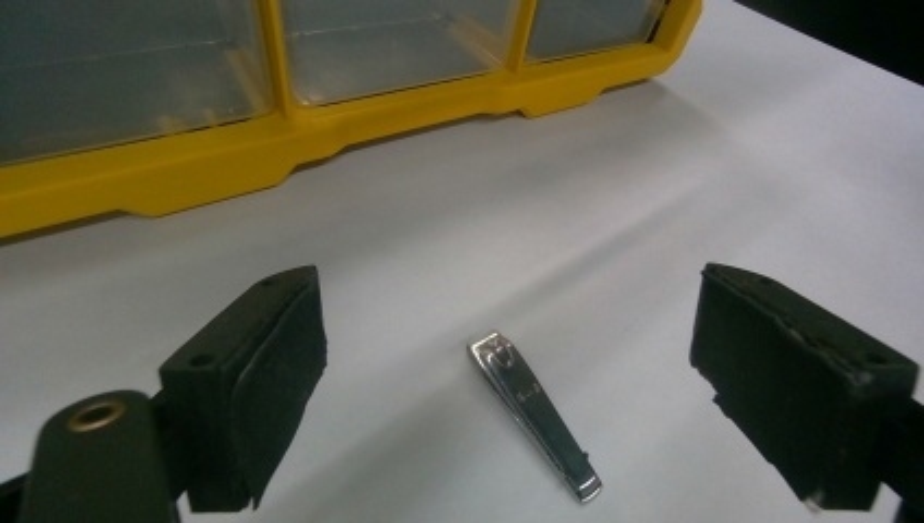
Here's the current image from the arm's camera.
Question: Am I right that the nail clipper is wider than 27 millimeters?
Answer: no

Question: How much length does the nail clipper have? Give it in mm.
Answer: 59 millimeters

